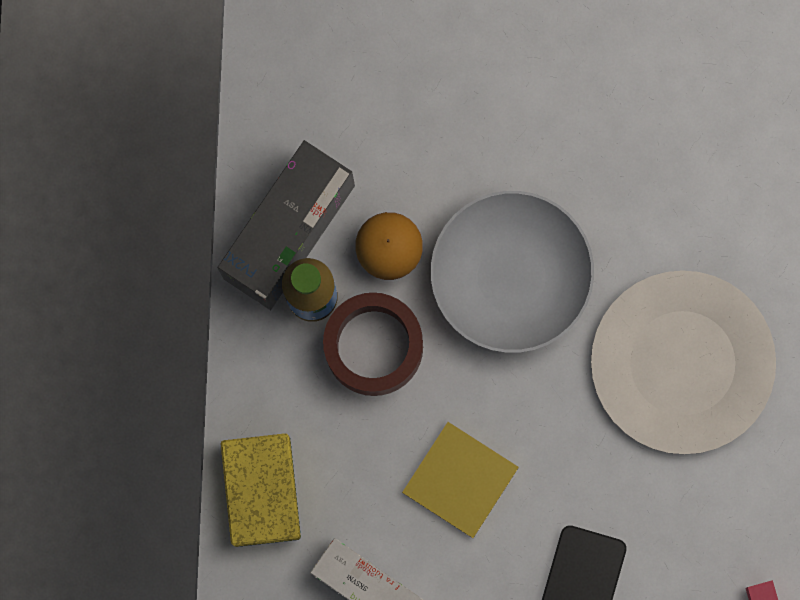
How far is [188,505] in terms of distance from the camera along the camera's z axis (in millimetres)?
3999

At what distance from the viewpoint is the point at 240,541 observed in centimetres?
325.3

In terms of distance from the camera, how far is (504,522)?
3288 millimetres

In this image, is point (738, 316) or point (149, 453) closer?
point (738, 316)

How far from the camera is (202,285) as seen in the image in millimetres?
4035

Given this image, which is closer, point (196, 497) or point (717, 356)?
point (717, 356)

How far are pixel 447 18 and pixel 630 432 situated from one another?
486 millimetres

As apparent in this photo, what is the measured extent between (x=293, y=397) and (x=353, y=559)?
0.189 meters

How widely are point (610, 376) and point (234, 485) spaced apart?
411mm

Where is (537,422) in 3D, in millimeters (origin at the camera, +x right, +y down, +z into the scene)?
(145, 129, 3301)

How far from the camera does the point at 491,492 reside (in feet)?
10.772

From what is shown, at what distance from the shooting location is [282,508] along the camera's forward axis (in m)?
3.257

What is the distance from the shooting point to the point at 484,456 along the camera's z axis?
3.288 m

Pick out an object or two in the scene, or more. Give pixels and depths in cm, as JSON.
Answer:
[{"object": "bowl", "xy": [512, 271], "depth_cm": 331.8}, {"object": "bottle", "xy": [309, 289], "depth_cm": 317.7}]

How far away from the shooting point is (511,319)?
331.0 centimetres

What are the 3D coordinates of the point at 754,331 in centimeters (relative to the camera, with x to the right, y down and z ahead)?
(37.3, 3.3, 329.7)

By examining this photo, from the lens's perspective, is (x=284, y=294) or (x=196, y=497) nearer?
(x=284, y=294)

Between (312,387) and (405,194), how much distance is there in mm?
229
